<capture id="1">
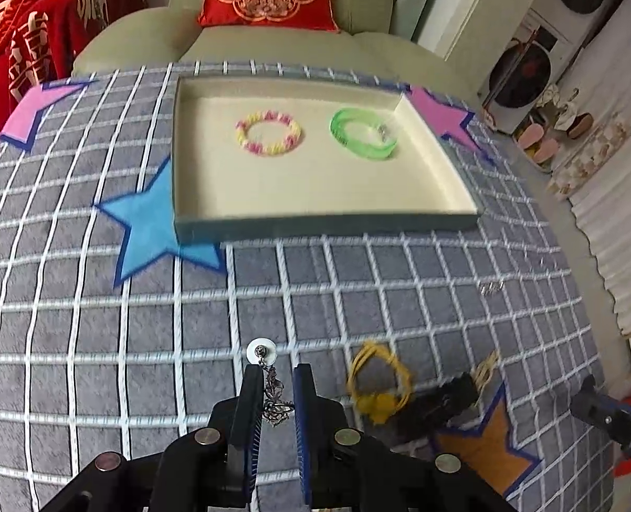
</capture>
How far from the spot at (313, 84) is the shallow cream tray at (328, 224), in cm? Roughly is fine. around 21cm
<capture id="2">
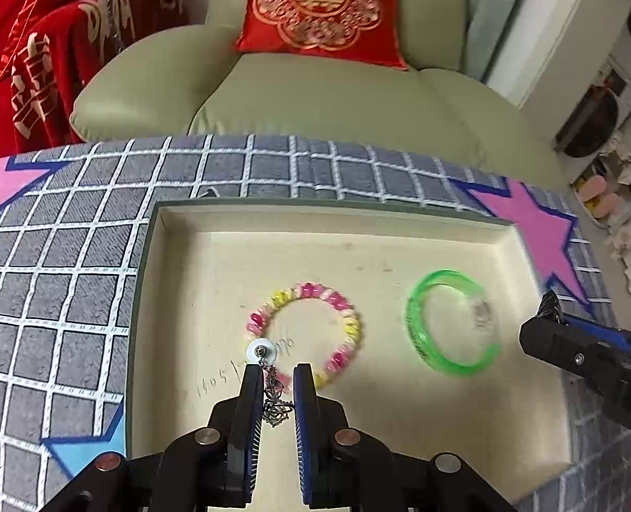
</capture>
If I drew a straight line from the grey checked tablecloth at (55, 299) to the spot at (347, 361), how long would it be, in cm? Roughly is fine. around 20cm
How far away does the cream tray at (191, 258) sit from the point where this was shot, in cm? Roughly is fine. around 21cm
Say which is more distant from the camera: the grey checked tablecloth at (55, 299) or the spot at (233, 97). the spot at (233, 97)
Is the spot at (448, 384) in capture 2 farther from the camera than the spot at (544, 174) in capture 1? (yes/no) no
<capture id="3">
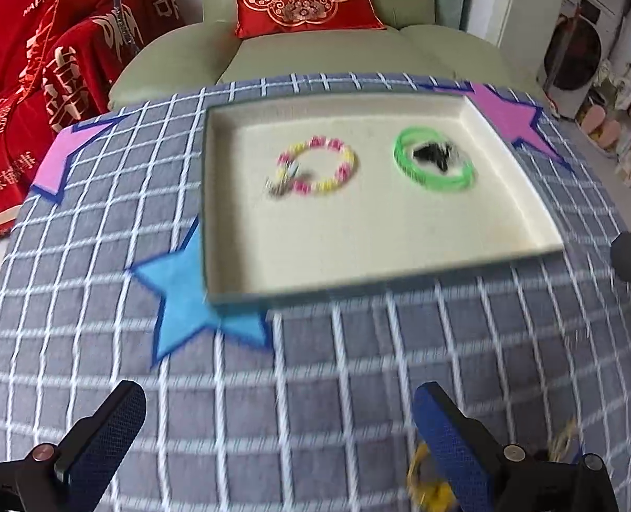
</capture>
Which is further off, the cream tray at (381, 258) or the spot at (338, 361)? the cream tray at (381, 258)
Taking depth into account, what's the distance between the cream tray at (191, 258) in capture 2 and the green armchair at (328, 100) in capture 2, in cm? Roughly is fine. around 44cm
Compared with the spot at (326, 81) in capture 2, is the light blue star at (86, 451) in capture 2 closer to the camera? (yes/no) yes
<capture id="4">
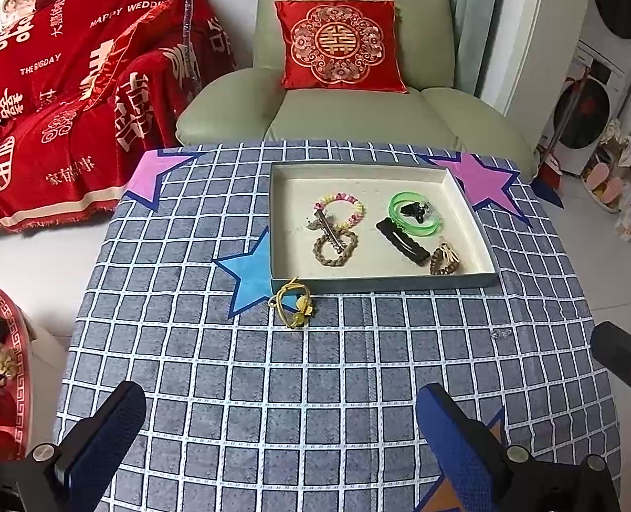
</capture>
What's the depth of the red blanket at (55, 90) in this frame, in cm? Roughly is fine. around 94cm
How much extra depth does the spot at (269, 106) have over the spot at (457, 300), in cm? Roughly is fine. around 43cm
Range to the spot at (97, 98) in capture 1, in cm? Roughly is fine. around 31cm
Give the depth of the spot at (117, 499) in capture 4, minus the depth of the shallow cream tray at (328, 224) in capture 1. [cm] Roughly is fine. -14cm
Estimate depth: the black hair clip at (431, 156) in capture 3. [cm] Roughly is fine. around 28cm
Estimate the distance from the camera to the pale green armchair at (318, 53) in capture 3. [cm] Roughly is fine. around 63cm
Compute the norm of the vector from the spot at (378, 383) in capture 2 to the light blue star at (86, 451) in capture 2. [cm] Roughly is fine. around 18cm
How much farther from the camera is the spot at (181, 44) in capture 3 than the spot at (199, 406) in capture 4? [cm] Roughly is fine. 44cm
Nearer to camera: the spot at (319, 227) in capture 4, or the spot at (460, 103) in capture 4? the spot at (319, 227) in capture 4
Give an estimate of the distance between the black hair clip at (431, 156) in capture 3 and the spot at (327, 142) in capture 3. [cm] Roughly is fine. around 10cm
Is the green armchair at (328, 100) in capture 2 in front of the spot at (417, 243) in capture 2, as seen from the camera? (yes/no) no
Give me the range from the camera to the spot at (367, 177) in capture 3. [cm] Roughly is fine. around 27cm
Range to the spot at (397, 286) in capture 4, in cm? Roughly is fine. around 21cm
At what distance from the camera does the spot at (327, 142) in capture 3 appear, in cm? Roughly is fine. around 29cm
